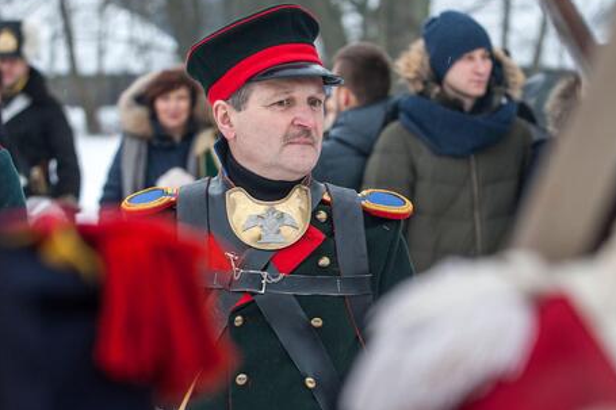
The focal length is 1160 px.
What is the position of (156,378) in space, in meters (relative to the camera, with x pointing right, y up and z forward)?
(-0.15, -0.17, 1.13)

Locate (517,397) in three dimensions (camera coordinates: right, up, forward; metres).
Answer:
(0.18, -0.17, 1.00)

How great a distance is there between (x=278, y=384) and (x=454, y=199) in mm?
2193

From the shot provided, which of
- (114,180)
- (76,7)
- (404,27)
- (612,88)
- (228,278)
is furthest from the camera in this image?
(76,7)

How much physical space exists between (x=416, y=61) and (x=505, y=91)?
1.37 feet

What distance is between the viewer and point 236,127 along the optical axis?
3028 mm

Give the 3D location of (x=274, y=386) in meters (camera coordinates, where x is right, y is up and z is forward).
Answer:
(-0.08, -0.42, 2.70)

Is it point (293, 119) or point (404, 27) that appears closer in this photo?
point (293, 119)

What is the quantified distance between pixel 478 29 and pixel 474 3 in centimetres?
1330

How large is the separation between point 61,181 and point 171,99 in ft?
4.80

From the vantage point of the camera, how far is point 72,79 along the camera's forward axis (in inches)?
815

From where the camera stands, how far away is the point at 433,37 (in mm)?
5078

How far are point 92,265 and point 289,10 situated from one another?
199 cm

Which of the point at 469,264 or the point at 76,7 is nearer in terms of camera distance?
the point at 469,264

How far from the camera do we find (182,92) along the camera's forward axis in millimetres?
6058

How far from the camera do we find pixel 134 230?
3.92 ft

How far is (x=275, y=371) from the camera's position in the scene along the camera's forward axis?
2.72 meters

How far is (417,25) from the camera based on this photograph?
16.0 m

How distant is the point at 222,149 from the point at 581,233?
2105 mm

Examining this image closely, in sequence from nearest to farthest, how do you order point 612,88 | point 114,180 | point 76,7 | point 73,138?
point 612,88, point 114,180, point 73,138, point 76,7

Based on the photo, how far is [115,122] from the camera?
900 inches

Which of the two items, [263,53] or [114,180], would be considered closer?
[263,53]

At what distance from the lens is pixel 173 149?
6036 millimetres
